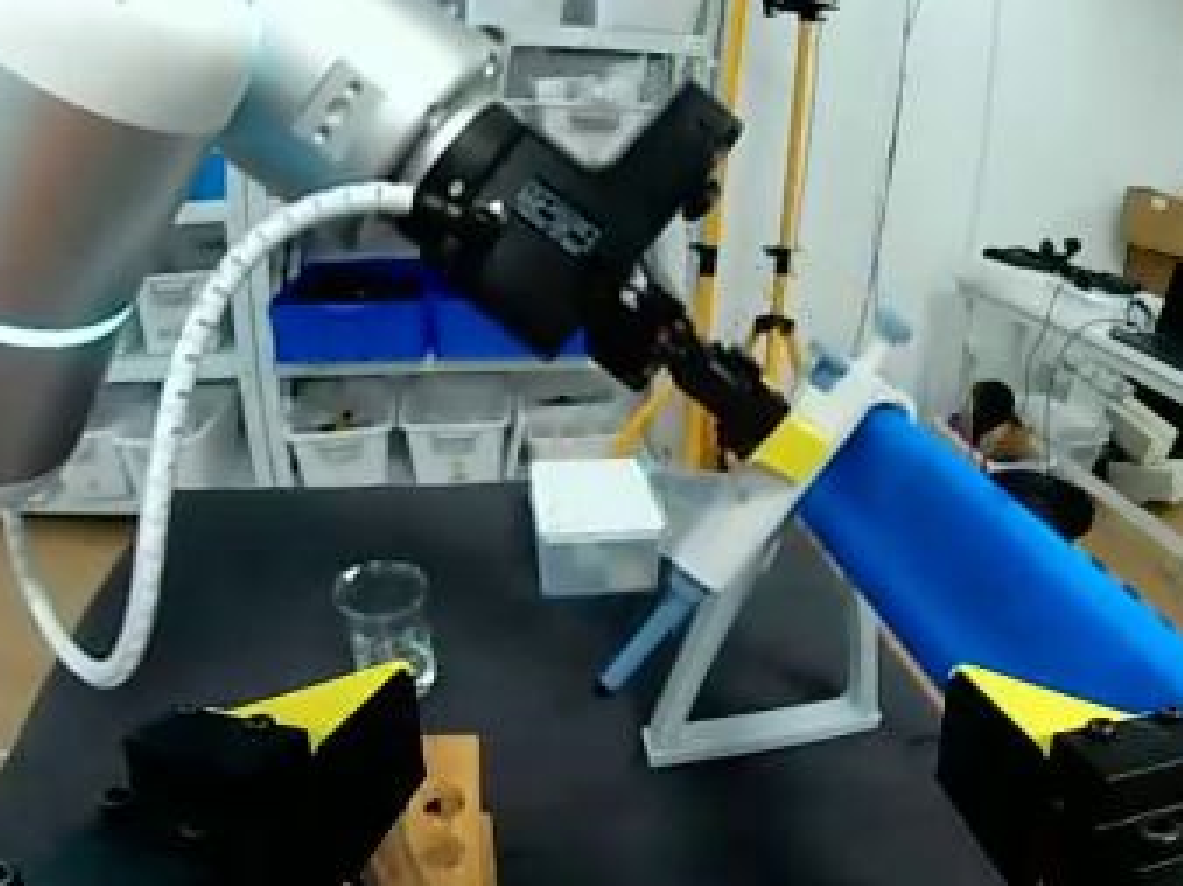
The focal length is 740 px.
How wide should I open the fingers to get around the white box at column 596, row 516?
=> 103 mm
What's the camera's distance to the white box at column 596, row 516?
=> 609 mm
